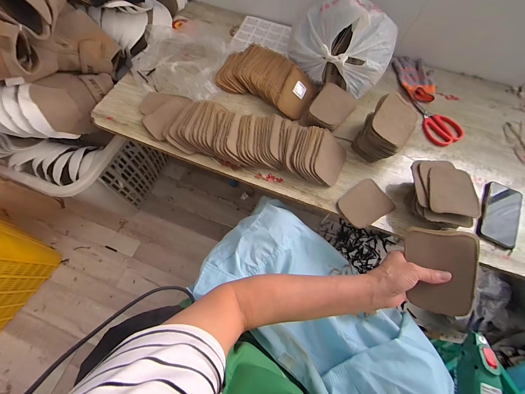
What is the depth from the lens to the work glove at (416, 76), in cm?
72.4
